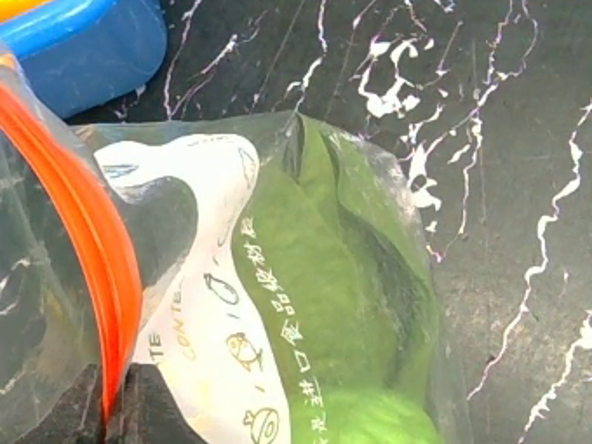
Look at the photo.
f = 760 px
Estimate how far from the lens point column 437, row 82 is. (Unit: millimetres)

~393 mm

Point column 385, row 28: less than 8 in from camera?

no

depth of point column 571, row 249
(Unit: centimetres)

~36.2 cm

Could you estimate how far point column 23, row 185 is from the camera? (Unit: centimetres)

~17.0 cm

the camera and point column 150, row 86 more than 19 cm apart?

yes

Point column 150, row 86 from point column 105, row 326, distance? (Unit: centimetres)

~32.0 cm

